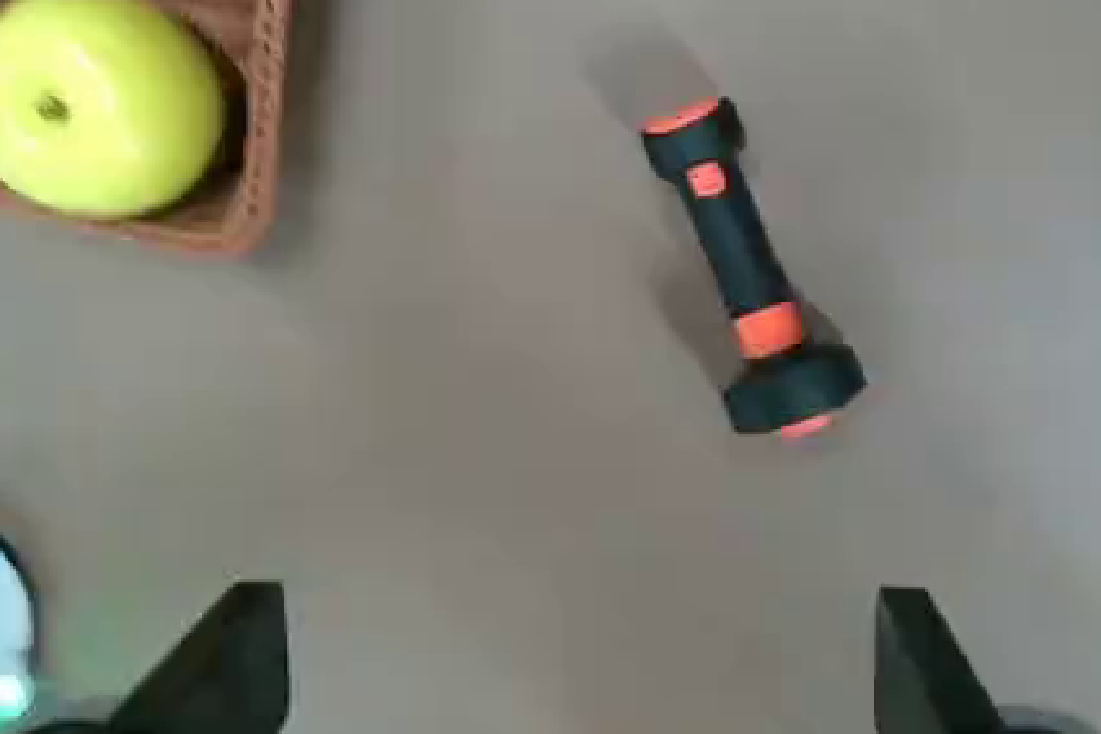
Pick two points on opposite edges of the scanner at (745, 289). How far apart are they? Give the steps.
Real size ≈ 16.9 cm
Endpoints: (660, 116), (814, 429)
Size in pixels = √((814 − 660)² + (429 − 116)²) = 349 px
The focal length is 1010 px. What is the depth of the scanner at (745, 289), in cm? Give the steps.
Depth = focal length × real size / size in pixels = 1010 × 16.9 / 349 = 48.9 cm
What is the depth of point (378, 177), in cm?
55.5
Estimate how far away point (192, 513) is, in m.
0.619
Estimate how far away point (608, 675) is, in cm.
63.1
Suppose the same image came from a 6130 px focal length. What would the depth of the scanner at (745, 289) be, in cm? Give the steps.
Depth = focal length × real size / size in pixels = 6130 × 16.9 / 349 = 296.8 cm
